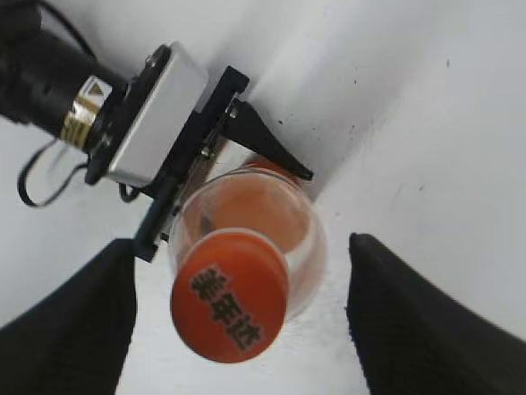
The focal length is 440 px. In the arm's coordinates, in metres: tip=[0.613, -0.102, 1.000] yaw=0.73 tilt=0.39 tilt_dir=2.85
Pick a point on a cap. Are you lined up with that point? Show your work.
Cap: pixel (228, 296)
Where the gripper would land: (243, 272)
Gap right in the image ≈ -0.001 m
Gap up in the image ≈ -0.001 m
Image right, in the arm's axes = (cos(yaw), sin(yaw)) = (cos(0.73), sin(0.73)) = (0.745, 0.667)
Image up, in the arm's axes = (-sin(yaw), cos(yaw)) = (-0.667, 0.745)
Move = gap right × image right + gap up × image up = -0.001 × (0.745, 0.667) + (-0.001) × (-0.667, 0.745) = (0.000, -0.001) m
Goal = tip + move = (0.613, -0.102) + (0.000, -0.001) = (0.613, -0.103) m
Distance to move = √(0.000² + (-0.001)²) = 0.001 m
Lined up (within 0.02 m)? 0.001 < 0.02, so yes
